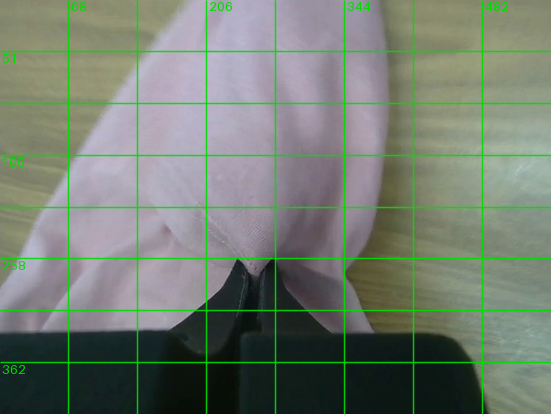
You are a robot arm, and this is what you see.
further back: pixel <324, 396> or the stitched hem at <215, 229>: The stitched hem at <215, 229>.
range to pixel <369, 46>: 6 inches.
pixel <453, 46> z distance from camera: 6 inches.
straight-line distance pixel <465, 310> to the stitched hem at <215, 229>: 5 inches.
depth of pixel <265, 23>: 7 inches.
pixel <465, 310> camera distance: 6 inches.
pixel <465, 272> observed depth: 6 inches.
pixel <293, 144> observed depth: 6 inches.
